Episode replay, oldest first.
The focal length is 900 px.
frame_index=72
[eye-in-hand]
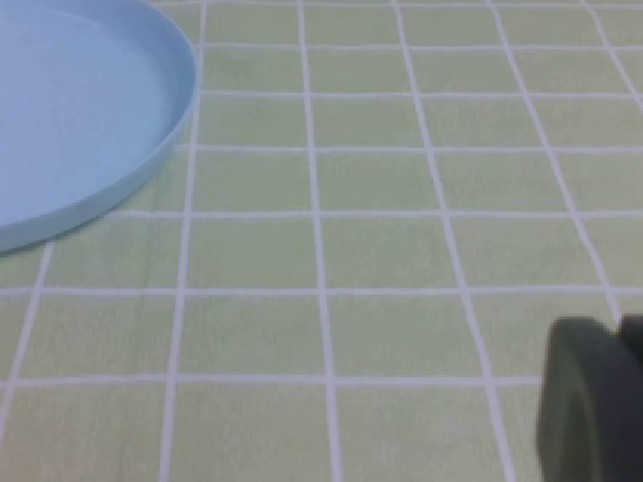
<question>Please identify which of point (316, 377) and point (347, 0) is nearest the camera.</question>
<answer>point (316, 377)</answer>
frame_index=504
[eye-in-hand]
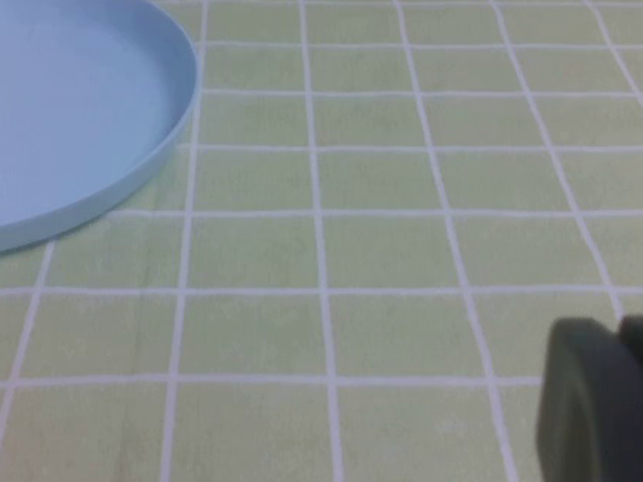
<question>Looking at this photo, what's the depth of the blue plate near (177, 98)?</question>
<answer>397 millimetres</answer>
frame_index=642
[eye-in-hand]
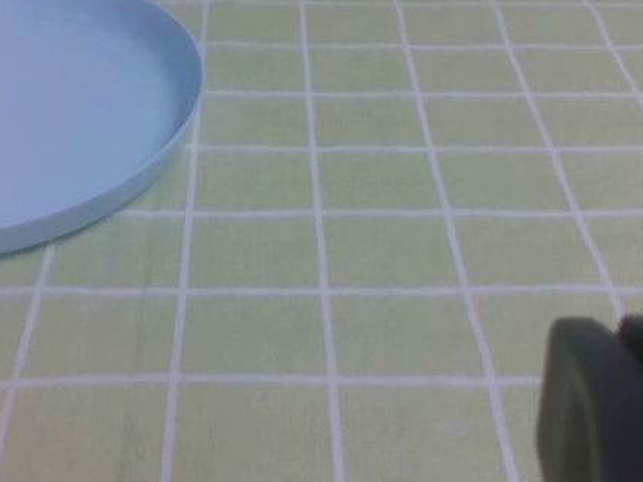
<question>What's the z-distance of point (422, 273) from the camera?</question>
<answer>336 millimetres</answer>
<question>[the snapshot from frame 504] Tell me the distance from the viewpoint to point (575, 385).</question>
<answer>108 millimetres</answer>
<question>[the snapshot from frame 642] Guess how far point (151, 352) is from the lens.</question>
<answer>302 millimetres</answer>
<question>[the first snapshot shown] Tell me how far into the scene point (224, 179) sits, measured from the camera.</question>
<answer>371 millimetres</answer>
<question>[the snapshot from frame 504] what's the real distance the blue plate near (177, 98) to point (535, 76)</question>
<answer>172 millimetres</answer>
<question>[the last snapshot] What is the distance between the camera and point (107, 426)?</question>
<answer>279 millimetres</answer>
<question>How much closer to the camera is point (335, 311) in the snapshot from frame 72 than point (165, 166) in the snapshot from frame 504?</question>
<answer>53 millimetres</answer>
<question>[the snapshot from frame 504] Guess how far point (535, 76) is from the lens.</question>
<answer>437 millimetres</answer>
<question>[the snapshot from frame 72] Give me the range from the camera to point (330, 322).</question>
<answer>316 millimetres</answer>
